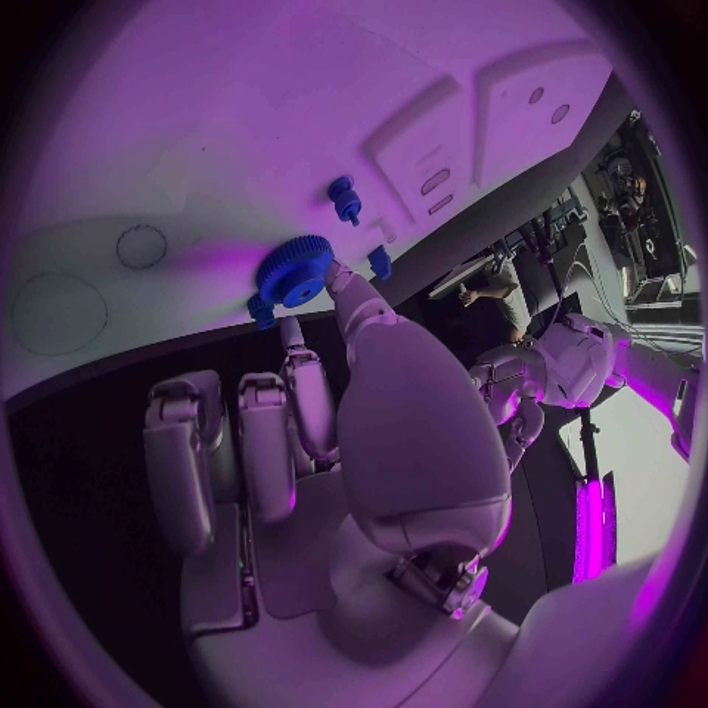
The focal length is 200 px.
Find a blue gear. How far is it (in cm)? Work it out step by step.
Location: (294, 273)
Opposite edges: (265, 302), (327, 240)
Size in the image = √((327 - 265)² + (302 - 240)²) = 88 px
Real size ≈ 5.6 cm
Depth = focal length × real size / size in the image = 200 × 5.6 / 88 = 12.7 cm
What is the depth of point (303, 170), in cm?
7.3
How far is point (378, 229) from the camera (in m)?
0.16
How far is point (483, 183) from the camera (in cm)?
14.2
